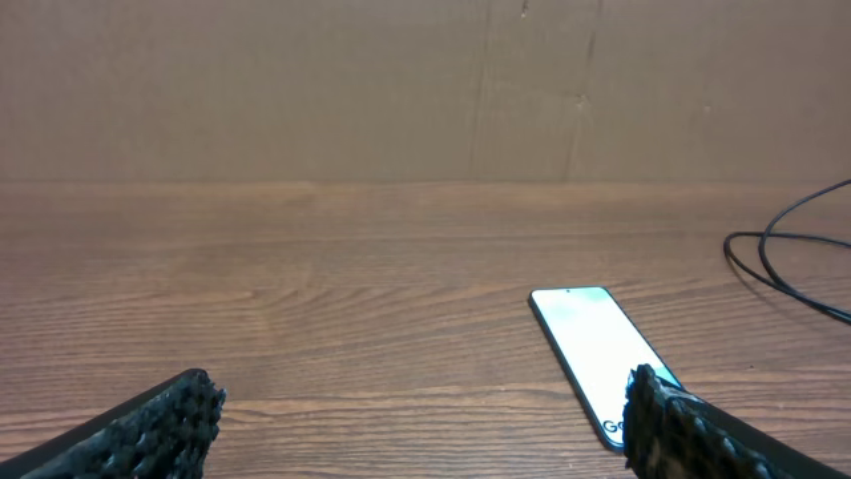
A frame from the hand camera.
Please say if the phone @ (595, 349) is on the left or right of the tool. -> Right.
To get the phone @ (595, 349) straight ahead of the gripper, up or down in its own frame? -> Down.
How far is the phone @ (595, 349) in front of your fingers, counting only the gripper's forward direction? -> Approx. 19.3 centimetres.
